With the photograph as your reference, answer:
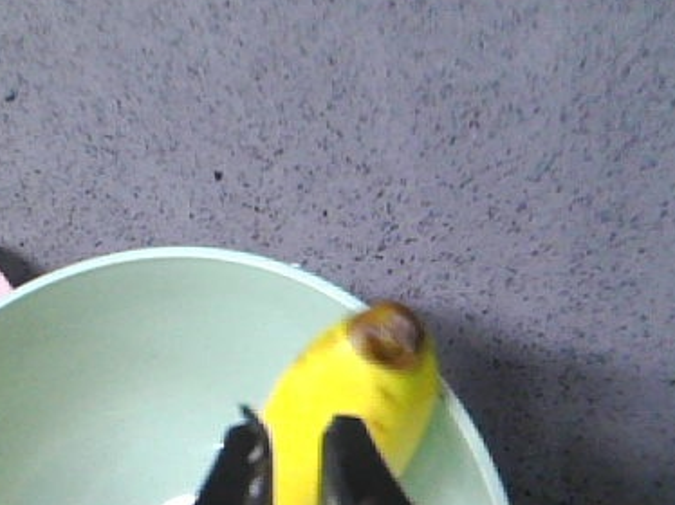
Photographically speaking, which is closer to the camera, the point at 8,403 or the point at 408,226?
the point at 8,403

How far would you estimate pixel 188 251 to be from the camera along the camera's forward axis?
253mm

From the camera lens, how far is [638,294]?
324mm

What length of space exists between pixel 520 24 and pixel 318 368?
0.782ft

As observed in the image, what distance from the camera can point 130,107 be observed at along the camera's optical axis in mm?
416

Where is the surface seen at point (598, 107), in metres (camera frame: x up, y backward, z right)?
(0.058, -0.365, 0.104)

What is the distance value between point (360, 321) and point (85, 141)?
250mm

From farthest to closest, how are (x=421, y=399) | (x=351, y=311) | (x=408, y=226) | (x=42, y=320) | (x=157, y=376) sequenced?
(x=408, y=226) > (x=157, y=376) > (x=42, y=320) > (x=351, y=311) > (x=421, y=399)

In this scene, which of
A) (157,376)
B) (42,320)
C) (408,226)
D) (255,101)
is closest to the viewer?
(42,320)

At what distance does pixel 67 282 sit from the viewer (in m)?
0.258

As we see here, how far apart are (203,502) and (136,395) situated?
0.207m

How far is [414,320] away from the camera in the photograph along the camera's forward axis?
0.207 m

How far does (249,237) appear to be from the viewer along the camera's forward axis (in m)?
0.368

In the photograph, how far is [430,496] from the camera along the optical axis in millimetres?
237

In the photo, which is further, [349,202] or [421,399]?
[349,202]

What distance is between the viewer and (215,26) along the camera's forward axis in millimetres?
429

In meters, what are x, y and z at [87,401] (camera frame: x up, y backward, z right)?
(-0.049, -0.288, -0.083)

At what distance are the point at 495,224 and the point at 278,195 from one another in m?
0.091

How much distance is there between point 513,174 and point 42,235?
20.7cm

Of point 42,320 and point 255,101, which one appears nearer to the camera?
point 42,320

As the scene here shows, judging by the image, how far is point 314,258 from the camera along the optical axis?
0.358 metres

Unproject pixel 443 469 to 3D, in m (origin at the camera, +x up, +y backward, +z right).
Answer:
(-0.056, -0.232, 0.027)

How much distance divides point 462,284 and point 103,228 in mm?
159
